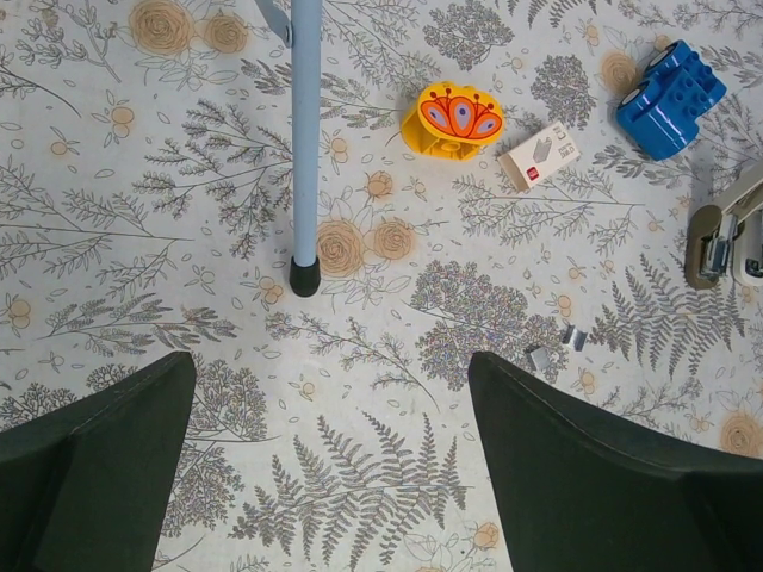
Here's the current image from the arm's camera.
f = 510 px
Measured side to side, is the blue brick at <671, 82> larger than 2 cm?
yes
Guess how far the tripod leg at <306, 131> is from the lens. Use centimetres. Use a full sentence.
From the lens, the tripod leg at <306, 131> is about 24.7 cm away.
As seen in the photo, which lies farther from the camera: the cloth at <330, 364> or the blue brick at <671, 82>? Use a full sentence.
Between the cloth at <330, 364> and the blue brick at <671, 82>, the greater distance from the camera belongs to the blue brick.
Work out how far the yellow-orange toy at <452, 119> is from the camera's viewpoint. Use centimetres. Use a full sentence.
The yellow-orange toy at <452, 119> has a depth from the camera of 34.0 cm.
